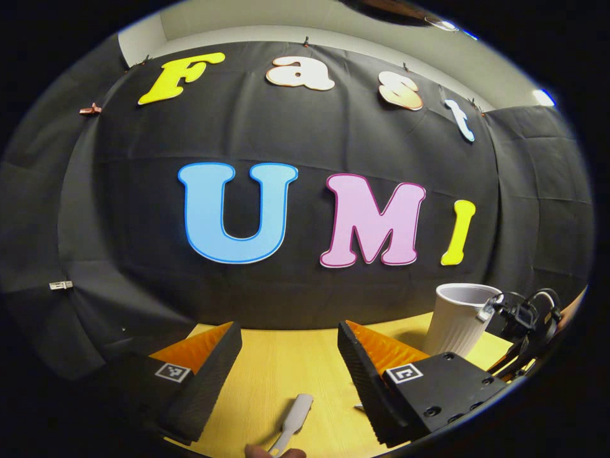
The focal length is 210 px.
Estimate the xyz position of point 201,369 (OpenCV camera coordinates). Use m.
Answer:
(-0.047, 0.075, 0.064)

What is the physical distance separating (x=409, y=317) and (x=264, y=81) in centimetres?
113.1

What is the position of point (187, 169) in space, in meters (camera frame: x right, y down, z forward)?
(-0.312, -0.185, 0.460)

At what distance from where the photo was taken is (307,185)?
0.531 metres

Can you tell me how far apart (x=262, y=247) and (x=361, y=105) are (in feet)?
1.921

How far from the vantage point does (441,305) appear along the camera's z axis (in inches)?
17.44

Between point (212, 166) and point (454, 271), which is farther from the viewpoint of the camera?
point (454, 271)

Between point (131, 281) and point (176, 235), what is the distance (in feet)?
0.914

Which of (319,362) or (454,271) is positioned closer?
(319,362)

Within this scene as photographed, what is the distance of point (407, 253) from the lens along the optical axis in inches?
24.26

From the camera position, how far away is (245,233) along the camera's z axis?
1.698 feet

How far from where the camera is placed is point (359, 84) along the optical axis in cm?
51.3

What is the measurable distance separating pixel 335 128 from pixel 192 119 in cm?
42.0

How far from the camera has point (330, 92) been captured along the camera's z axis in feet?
1.634

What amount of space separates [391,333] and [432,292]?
0.837 ft

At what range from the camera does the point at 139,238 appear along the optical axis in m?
0.462

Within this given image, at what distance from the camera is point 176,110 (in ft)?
1.406

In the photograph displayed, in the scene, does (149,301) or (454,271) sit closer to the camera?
(149,301)

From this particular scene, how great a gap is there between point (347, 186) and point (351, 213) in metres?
0.086

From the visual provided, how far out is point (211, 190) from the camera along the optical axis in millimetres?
478

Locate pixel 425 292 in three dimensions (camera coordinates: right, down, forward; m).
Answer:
(0.493, 0.285, 0.683)
